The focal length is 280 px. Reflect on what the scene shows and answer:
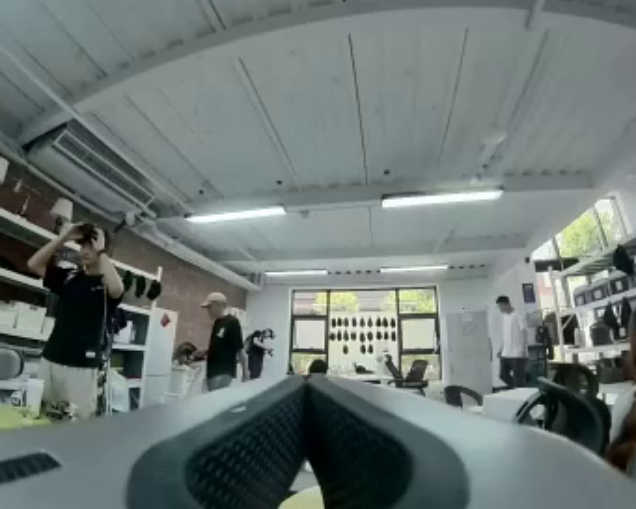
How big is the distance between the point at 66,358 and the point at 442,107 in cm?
322.3

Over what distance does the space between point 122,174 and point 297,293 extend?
4986 millimetres

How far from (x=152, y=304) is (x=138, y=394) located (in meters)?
1.109

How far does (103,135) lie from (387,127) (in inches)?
104.76

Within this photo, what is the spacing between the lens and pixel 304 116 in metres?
2.186

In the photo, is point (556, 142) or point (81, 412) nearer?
point (81, 412)

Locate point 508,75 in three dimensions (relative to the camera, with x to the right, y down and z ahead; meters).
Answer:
(1.394, -1.279, 1.596)

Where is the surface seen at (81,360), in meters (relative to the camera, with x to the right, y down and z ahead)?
(-1.470, 0.688, 1.400)

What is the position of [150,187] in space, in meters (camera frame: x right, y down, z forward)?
(-2.063, -0.808, 3.088)

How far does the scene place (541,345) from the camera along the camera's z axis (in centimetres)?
536.7

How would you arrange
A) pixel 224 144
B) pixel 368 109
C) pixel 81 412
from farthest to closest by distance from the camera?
pixel 224 144
pixel 368 109
pixel 81 412

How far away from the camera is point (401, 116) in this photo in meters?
2.130

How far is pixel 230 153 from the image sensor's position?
2.689m

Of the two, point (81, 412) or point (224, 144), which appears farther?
point (224, 144)

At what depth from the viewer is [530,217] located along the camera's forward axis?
3678 mm

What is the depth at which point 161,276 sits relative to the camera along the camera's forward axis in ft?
13.872

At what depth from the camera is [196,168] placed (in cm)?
293.5

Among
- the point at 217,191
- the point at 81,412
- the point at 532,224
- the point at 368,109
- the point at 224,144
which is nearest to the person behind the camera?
the point at 81,412

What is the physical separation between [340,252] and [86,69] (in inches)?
170.53

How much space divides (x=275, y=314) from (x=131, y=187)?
4604 mm

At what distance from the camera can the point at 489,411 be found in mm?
2497

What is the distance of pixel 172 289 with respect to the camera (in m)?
4.479

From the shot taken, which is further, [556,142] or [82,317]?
[556,142]
